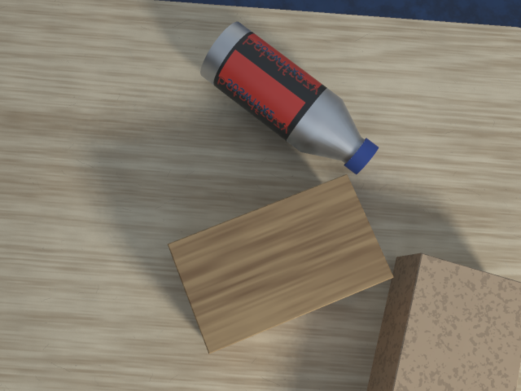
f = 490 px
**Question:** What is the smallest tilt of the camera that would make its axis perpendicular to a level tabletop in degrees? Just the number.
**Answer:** 13

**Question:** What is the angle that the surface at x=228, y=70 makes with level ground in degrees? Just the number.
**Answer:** 43

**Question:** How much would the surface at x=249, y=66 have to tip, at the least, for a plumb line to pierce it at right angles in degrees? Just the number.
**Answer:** 16

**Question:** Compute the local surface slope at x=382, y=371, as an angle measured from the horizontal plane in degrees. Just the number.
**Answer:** 90

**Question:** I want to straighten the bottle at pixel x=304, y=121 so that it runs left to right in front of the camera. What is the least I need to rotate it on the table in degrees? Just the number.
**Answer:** 38

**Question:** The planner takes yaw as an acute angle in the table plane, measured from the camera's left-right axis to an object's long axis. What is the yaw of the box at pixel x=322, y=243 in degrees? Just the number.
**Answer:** 23

